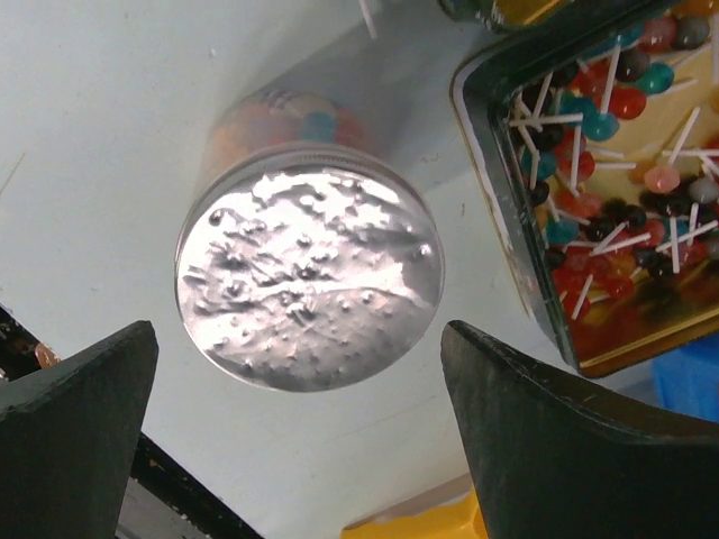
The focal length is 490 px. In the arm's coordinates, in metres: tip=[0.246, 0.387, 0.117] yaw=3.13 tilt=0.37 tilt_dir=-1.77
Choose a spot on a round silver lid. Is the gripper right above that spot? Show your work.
Round silver lid: pixel (309, 264)
Spot straight below the gripper: (294, 316)
Error right in the picture ≈ 0.005 m
Error up in the picture ≈ 0.019 m
Picture right, in the arm's axes = (cos(yaw), sin(yaw)) = (cos(3.13), sin(3.13)) = (-1.000, 0.012)
Picture up, in the arm's axes = (-sin(yaw), cos(yaw)) = (-0.012, -1.000)
Move = error right · picture right + error up · picture up = 0.005 · (-1.000, 0.012) + 0.019 · (-0.012, -1.000) = (-0.005, -0.019) m
Goal = tip + move = (0.246, 0.387) + (-0.005, -0.019) = (0.241, 0.368) m
Distance to move = √((-0.005)² + (-0.019)²) = 0.01965 m
Lined up (within 0.02 m)? 0.01965 < 0.02, so yes
